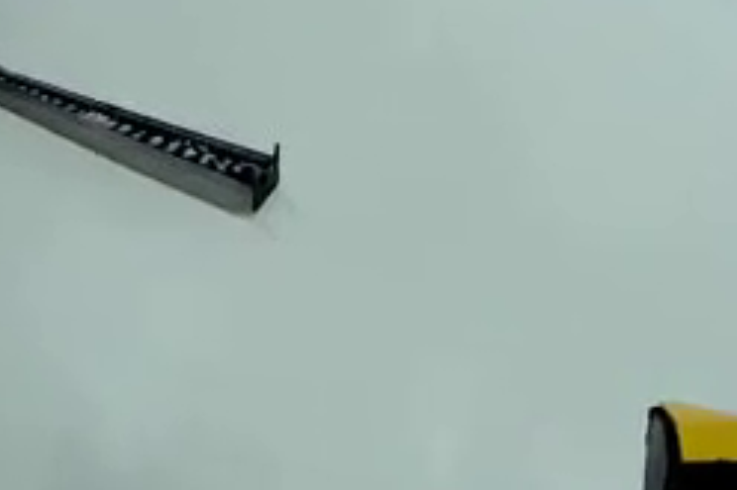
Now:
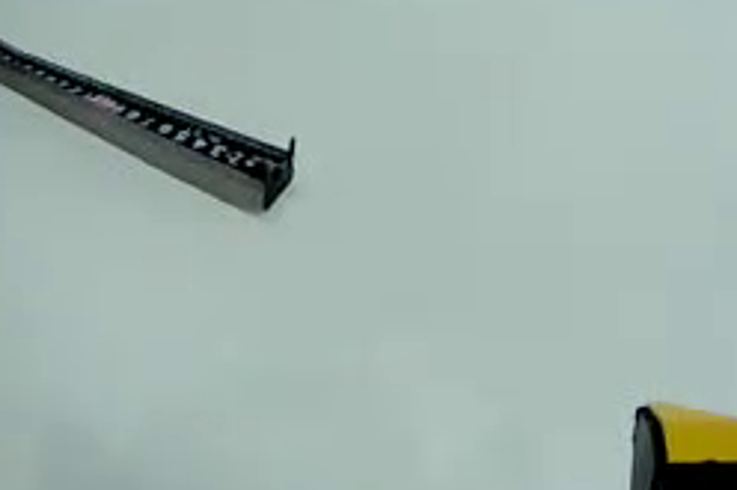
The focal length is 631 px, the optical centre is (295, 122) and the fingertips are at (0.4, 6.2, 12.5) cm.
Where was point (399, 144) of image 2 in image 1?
[383, 148]
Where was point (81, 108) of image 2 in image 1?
[75, 125]
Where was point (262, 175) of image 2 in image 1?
[249, 180]
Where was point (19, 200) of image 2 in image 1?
[19, 214]
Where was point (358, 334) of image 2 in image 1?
[351, 329]
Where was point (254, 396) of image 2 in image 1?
[254, 391]
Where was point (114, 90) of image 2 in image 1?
[105, 106]
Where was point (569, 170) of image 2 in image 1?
[548, 168]
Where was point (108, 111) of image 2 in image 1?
[101, 126]
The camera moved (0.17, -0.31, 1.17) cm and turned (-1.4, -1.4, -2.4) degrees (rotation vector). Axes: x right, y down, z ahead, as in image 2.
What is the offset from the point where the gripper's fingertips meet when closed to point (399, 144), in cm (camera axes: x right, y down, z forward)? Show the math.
Same point in image 1: (383, 148)
Lens distortion: small
Without the rotation = (383, 148) rotated by (1.4, 1.4, 2.4) degrees = (398, 137)
Disparity in y = 137 − 144 = -7 px, too small to triangulate
Depth by eye ≈ 30.9 cm
Right of the camera = (x − centre x) × depth / focal length = (399 − 295) × 30.9 / 631 = 5.1 cm
Down from the camera = (y − centre y) × depth / focal length = (144 − 122) × 30.9 / 631 = 1.1 cm
From the fingertips = (right, down, depth) − fingertips = (5.1, 1.1, 30.9) − (0.4, 6.2, 12.5) = (4.7, -5.1, 18.4) cm
Is that point where the fingertips would close? no
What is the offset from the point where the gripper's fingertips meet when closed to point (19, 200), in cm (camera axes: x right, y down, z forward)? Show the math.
Same point in image 1: (19, 214)
Lens distortion: too large to triangulate
Depth by eye ≈ 26.3 cm
Right of the camera ≈ -12.4 cm
Down from the camera ≈ 3.5 cm
From the fingertips = (right, down, depth) − fingertips = (-12.4, 3.5, 26.3) − (0.4, 6.2, 12.5) = (-12.8, -2.7, 13.8) cm
Is that point where the fingertips would close? no
